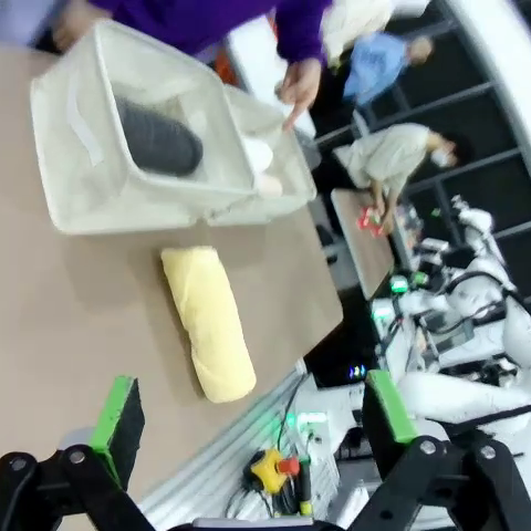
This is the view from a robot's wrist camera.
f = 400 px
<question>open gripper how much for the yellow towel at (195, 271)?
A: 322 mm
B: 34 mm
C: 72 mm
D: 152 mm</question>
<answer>C: 72 mm</answer>
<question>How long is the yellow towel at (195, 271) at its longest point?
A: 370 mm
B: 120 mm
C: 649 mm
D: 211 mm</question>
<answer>D: 211 mm</answer>
